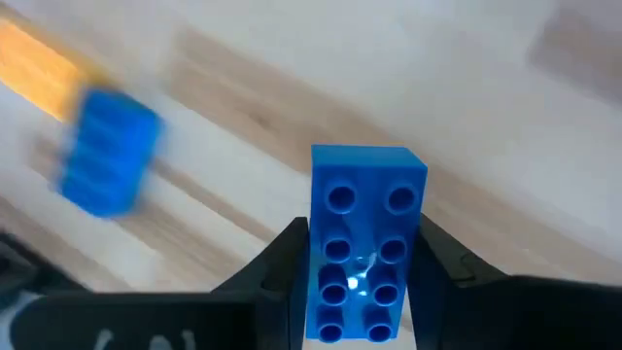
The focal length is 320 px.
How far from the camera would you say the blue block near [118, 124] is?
Approximately 15.9 cm.
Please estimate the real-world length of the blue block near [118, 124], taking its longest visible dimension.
Around 6.7 cm long.
